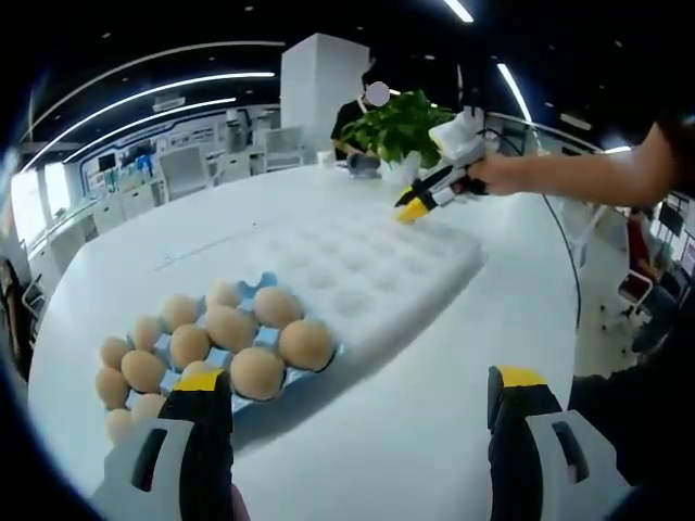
I'm wondering how far the surface at 244,205 is from the surface at 526,204.

Roughly 39.7 inches.

Which is farther away in this picture, the surface at 408,443 or the surface at 244,205?

The surface at 244,205.

Relative to the camera, is the surface at 526,204 nearer than the surface at 485,393?

Nope.

